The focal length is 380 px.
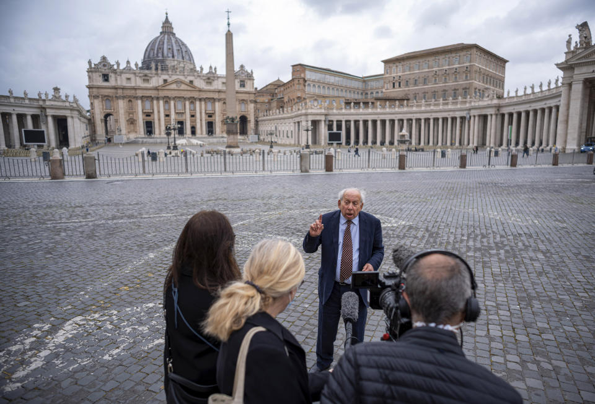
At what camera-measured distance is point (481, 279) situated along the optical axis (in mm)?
5871

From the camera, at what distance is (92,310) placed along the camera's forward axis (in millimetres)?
4918

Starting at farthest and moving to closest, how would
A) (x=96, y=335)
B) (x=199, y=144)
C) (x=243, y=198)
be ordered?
1. (x=199, y=144)
2. (x=243, y=198)
3. (x=96, y=335)

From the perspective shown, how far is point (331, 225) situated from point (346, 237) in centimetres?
19

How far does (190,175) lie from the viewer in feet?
72.8

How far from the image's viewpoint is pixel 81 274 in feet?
20.2

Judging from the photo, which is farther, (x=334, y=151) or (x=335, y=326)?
(x=334, y=151)

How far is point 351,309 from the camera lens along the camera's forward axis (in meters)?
2.72

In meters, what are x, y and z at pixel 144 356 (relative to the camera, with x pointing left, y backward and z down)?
(1.60, -3.93, 1.61)

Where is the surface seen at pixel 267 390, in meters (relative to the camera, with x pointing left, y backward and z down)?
(0.12, -1.53, 0.77)

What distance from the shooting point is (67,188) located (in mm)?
16609

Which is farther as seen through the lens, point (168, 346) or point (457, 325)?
point (168, 346)

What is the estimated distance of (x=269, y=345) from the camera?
1.56 m

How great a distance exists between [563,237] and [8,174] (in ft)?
89.8

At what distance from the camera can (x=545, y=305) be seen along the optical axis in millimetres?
4996

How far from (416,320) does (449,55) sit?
87471 mm

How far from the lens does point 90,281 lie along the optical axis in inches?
231

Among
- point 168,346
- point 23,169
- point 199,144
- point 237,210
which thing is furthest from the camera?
point 199,144

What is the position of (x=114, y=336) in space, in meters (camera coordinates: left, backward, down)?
(2.08, -4.29, 1.54)

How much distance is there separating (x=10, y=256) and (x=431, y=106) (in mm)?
67965

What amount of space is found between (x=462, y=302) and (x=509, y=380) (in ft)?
8.79

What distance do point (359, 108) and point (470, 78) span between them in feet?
74.9

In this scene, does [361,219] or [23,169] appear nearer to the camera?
[361,219]
